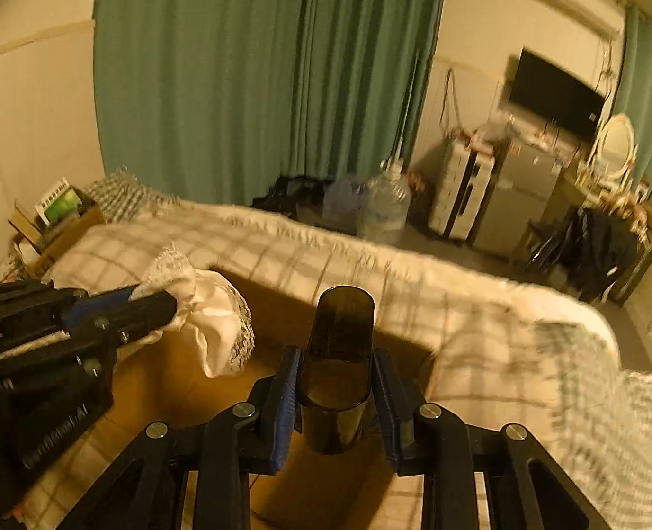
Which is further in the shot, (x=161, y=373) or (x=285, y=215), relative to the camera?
(x=285, y=215)

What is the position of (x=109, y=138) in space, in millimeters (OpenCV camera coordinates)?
(-690, -411, 675)

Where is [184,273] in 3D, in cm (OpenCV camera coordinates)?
(-7.3, 0.3, 13.8)

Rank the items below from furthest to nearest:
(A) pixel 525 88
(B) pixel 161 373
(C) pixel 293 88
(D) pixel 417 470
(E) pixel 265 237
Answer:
(C) pixel 293 88 → (A) pixel 525 88 → (E) pixel 265 237 → (B) pixel 161 373 → (D) pixel 417 470

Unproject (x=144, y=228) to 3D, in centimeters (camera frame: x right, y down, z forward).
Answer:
(-28.2, -6.0, 38.9)

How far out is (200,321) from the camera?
138 millimetres

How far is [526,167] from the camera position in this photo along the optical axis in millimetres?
1377

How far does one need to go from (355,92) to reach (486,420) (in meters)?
2.132

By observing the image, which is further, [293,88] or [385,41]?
[293,88]

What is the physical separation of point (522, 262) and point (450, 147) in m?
0.796

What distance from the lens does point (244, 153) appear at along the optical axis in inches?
62.15

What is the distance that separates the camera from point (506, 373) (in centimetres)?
25.3

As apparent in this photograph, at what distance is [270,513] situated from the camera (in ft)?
0.600

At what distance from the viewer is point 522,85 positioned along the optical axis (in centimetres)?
133.7

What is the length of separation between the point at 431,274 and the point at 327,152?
1851 mm

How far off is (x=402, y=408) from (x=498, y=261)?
1979mm

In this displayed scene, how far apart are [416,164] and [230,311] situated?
2.117m

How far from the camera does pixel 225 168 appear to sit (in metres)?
1.441

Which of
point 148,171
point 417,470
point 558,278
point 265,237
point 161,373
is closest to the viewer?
point 417,470

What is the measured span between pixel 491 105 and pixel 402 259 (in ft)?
5.680

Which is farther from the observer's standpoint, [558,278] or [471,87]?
[471,87]

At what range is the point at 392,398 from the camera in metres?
0.083

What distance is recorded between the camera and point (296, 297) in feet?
0.779
